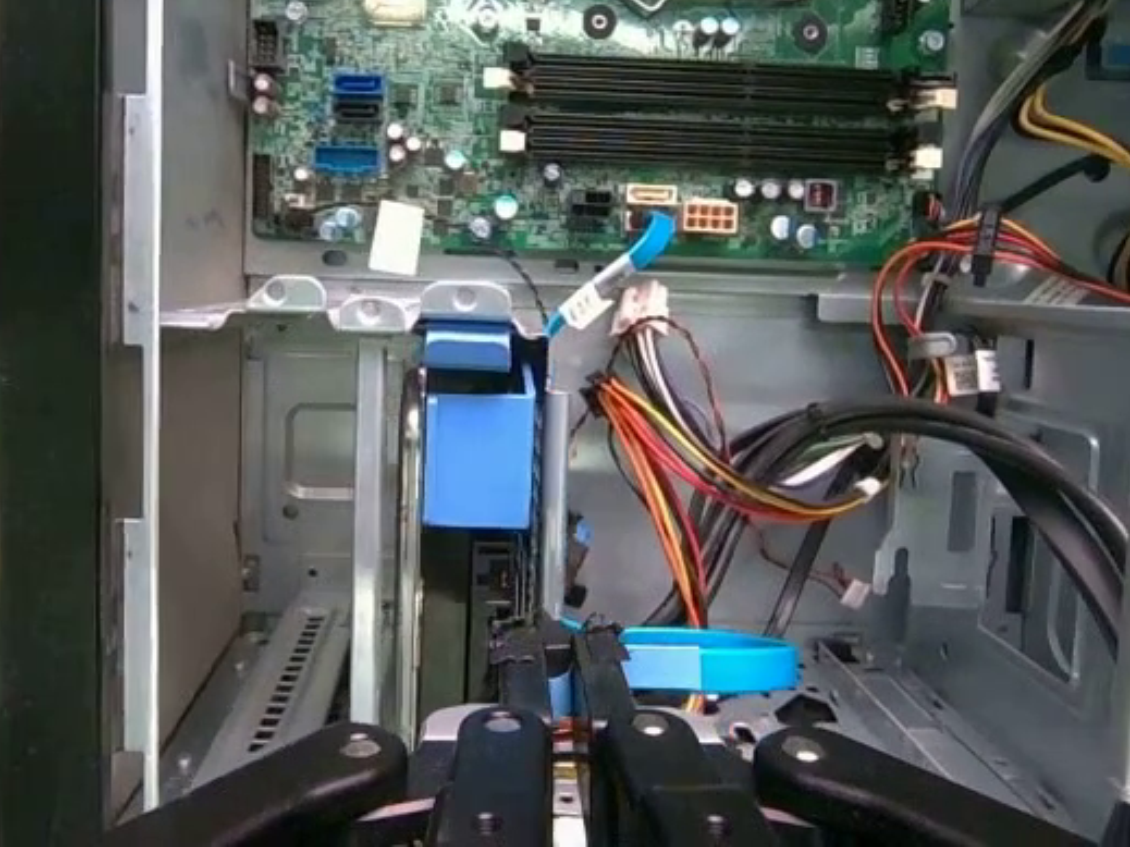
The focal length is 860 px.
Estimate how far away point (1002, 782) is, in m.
0.250
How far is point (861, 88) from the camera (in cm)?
30.1
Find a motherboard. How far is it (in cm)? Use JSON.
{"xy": [549, 25], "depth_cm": 30.2}
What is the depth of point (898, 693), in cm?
30.8
